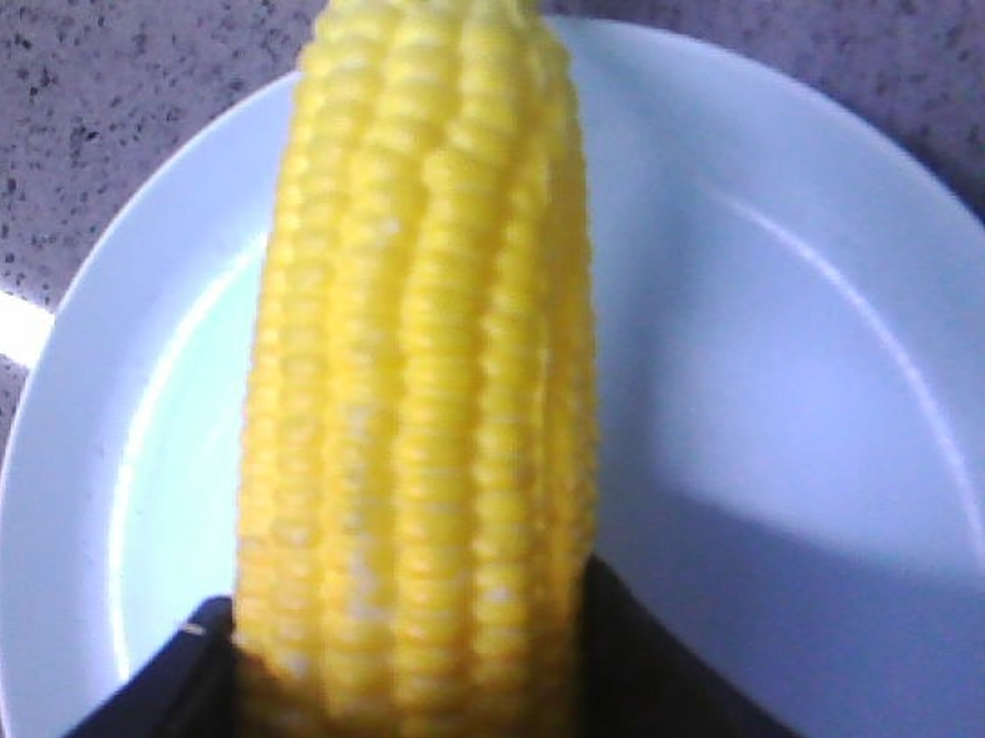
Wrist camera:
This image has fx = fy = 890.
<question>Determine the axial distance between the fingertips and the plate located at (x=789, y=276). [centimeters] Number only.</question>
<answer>3.5</answer>
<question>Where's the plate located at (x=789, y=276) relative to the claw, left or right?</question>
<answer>right</answer>
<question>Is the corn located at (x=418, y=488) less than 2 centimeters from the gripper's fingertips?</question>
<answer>no</answer>
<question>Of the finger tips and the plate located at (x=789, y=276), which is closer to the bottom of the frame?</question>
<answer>the finger tips</answer>
